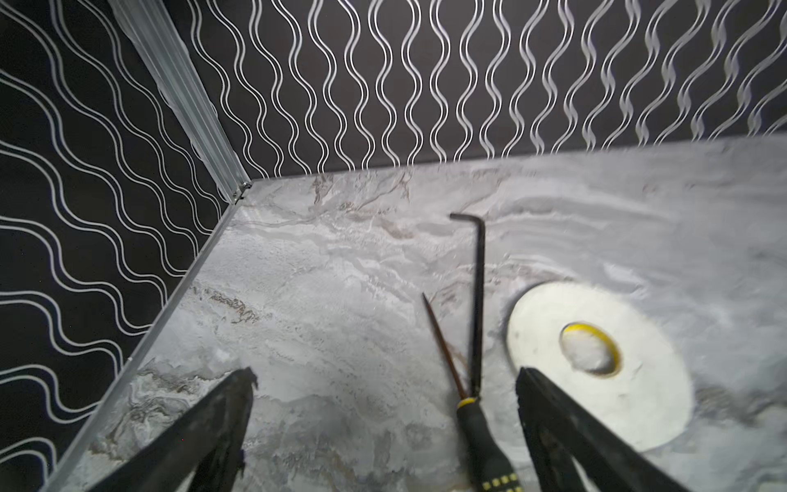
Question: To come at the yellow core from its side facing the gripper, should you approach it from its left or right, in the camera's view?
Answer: left

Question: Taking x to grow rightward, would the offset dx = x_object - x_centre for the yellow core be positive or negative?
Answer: positive

